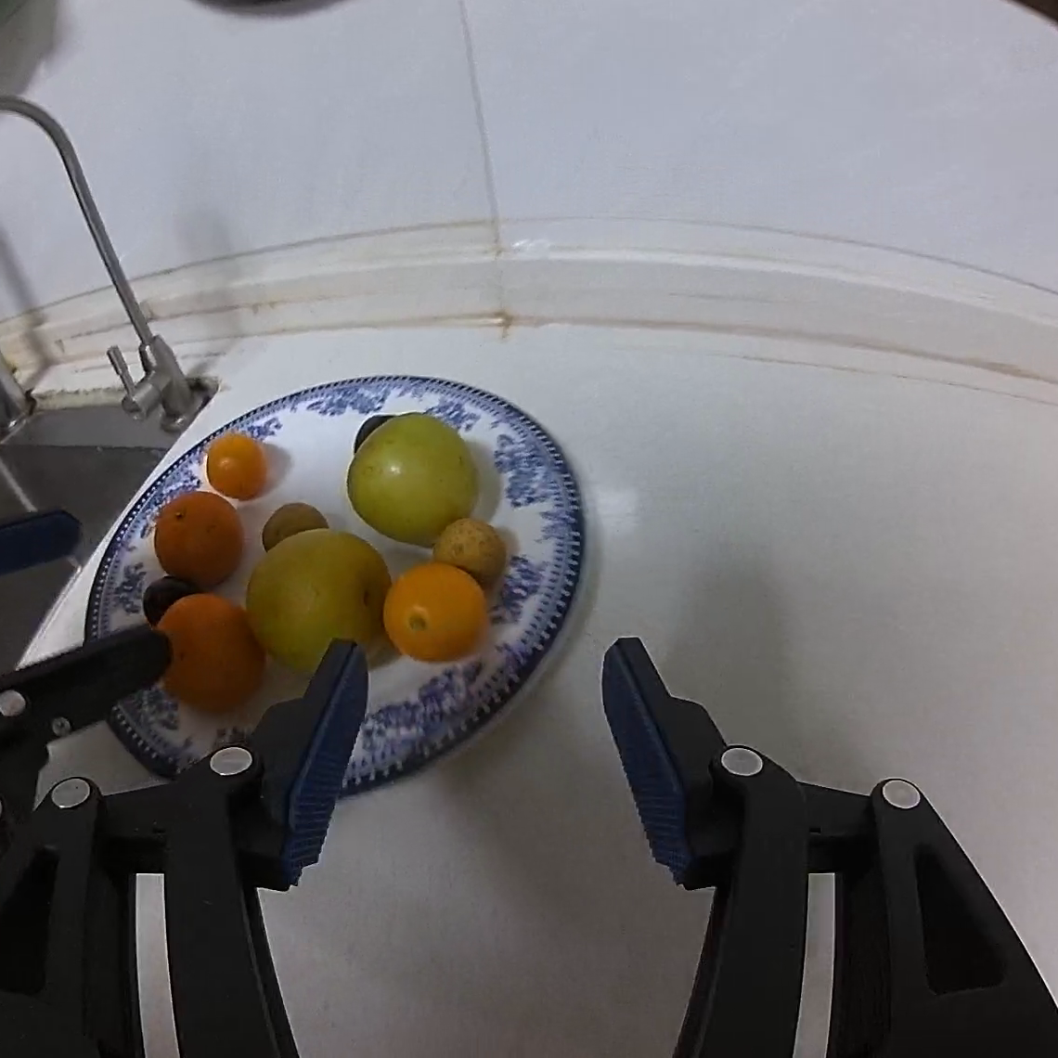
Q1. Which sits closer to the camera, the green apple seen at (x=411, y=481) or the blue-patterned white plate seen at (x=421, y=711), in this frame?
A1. the blue-patterned white plate

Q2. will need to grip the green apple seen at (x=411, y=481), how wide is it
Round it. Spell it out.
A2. two inches

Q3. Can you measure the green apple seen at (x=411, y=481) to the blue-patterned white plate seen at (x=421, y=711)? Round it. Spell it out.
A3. three inches

